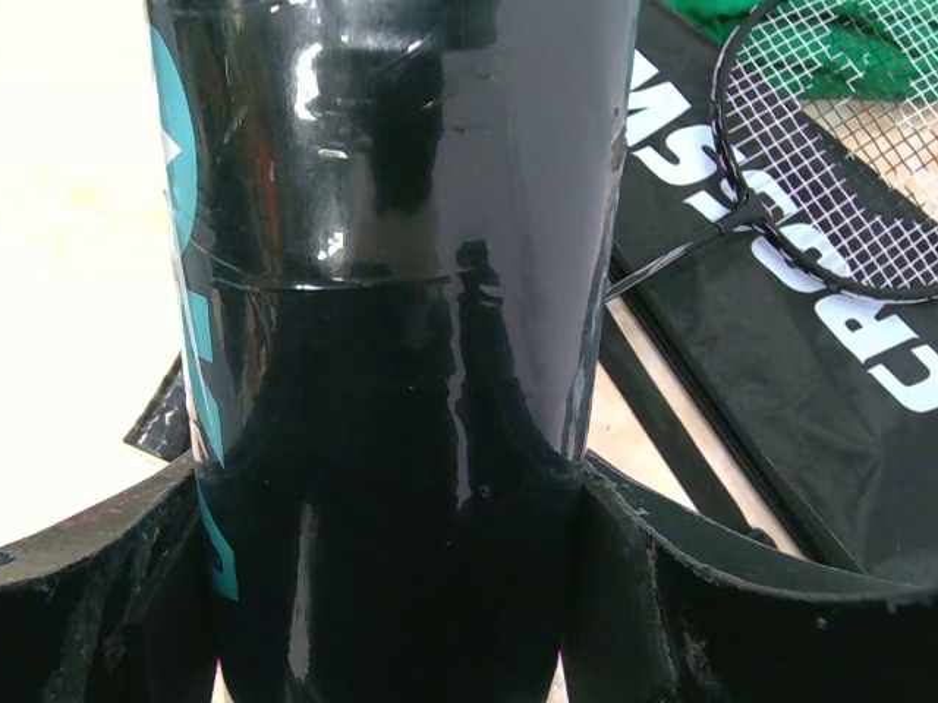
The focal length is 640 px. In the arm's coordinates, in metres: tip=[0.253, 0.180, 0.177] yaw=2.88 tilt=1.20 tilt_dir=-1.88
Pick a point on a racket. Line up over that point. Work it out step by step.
Racket: at (871, 101)
Where the gripper would land: (395, 443)
Error right in the image ≈ 0.298 m
Error up in the image ≈ 0.236 m
Image right, in the arm's axes = (cos(yaw), sin(yaw)) = (cos(2.88), sin(2.88)) = (-0.966, 0.259)
Image up, in the arm's axes = (-sin(yaw), cos(yaw)) = (-0.259, -0.966)
Move = error right · image right + error up · image up = 0.298 · (-0.966, 0.259) + 0.236 · (-0.259, -0.966) = (-0.349, -0.151) m
Goal = tip + move = (0.253, 0.180) + (-0.349, -0.151) = (-0.096, 0.029) m
Distance to move = √((-0.349)² + (-0.151)²) = 0.380 m
Lined up already (within 0.02 m)? 0.380 ≥ 0.02, so no
